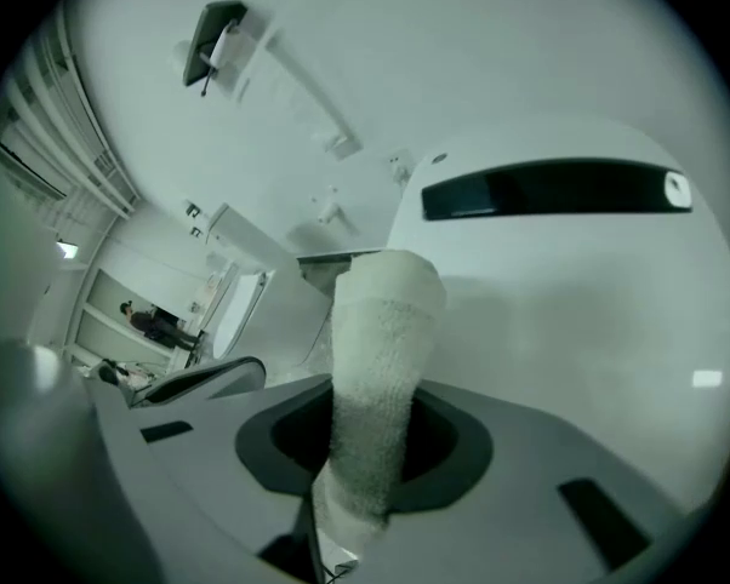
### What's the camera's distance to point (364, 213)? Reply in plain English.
Its depth is about 68.4 centimeters.

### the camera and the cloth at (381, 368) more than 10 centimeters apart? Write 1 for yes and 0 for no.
0

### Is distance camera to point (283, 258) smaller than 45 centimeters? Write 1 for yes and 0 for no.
0

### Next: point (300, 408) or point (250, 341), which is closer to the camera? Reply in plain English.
That's point (300, 408).

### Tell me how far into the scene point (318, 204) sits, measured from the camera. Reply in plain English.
The camera is 73.0 centimeters from point (318, 204).

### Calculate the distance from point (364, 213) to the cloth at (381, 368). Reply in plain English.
I get 69.9 centimeters.

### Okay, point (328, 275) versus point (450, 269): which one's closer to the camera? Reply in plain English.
Point (450, 269), I think.

